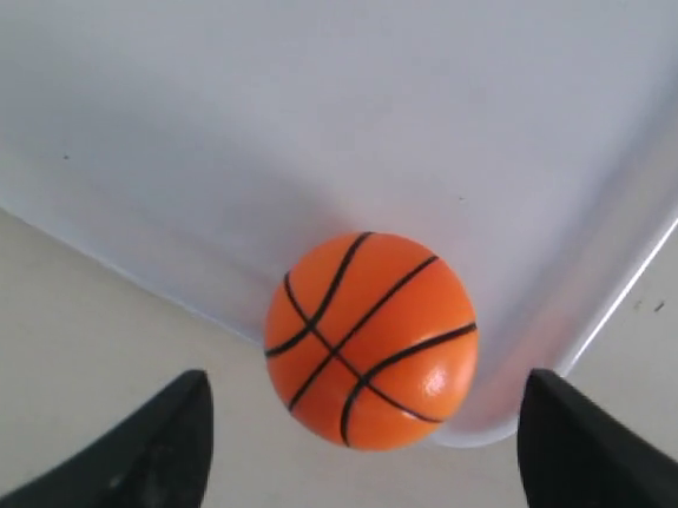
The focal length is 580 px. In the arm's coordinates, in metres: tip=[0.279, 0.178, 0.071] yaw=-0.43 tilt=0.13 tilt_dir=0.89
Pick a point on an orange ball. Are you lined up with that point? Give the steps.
Orange ball: at (370, 342)
Where the gripper would land: (366, 375)
Error right in the image ≈ 0.001 m
Error up in the image ≈ 0.008 m
Image right, in the arm's axes = (cos(yaw), sin(yaw)) = (cos(-0.43), sin(-0.43)) = (0.909, -0.417)
Image up, in the arm's axes = (-sin(yaw), cos(yaw)) = (0.417, 0.909)
Move = error right * image right + error up * image up = 0.001 * (0.909, -0.417) + 0.008 * (0.417, 0.909) = (0.004, 0.007) m
Goal = tip + move = (0.279, 0.178) + (0.004, 0.007) = (0.283, 0.185) m
Distance to move = sqrt(0.004^2 + 0.007^2) = 0.008 m
Lined up (within 0.02 m)? 0.008 < 0.02, so yes
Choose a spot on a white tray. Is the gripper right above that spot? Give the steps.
White tray: at (350, 130)
Where the gripper would land: (366, 375)
Error right in the image ≈ -0.004 m
Error up in the image ≈ 0.057 m
Image right, in the arm's axes = (cos(yaw), sin(yaw)) = (cos(-0.43), sin(-0.43)) = (0.909, -0.417)
Image up, in the arm's axes = (-sin(yaw), cos(yaw)) = (0.417, 0.909)
Move = error right * image right + error up * image up = -0.004 * (0.909, -0.417) + 0.057 * (0.417, 0.909) = (0.020, 0.053) m
Goal = tip + move = (0.279, 0.178) + (0.020, 0.053) = (0.299, 0.231) m
Distance to move = sqrt(0.020^2 + 0.053^2) = 0.057 m
Lined up (within 0.02 m)? 0.057 >= 0.02, so no
